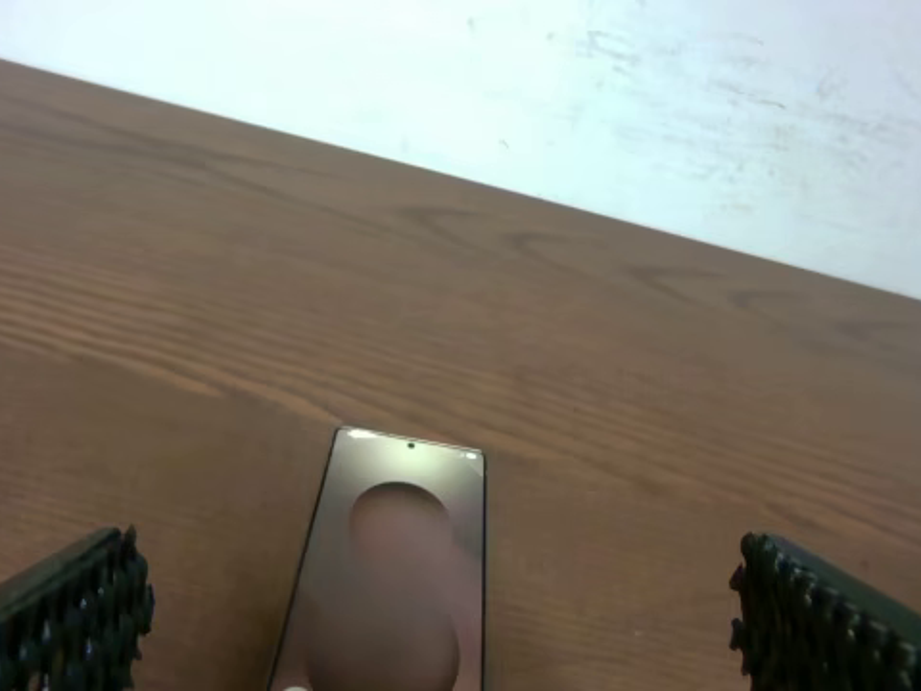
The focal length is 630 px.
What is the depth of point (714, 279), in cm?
56.7
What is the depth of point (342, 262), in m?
0.444
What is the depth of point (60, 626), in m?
0.077
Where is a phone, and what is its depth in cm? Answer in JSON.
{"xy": [384, 622], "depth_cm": 24.8}
